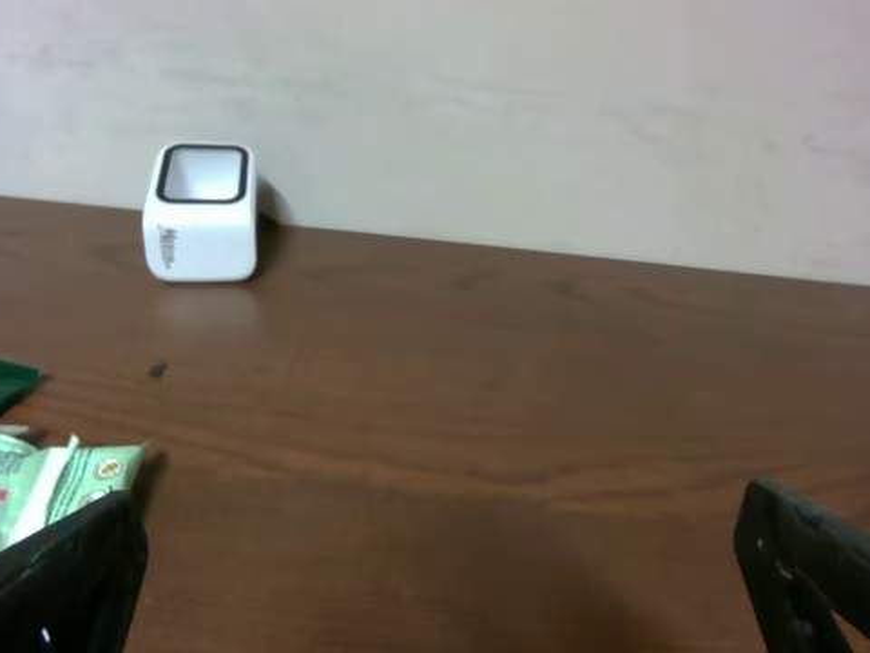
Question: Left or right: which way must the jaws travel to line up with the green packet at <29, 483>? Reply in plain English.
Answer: Relative to the end effector, the green packet at <29, 483> falls on the left.

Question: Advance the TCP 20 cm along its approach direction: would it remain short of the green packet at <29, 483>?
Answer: Nope.

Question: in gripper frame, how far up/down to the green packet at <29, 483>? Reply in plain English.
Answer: For the arm to point straight at the green packet at <29, 483>, its up/down shift in the tool frame is 10.8 cm down.

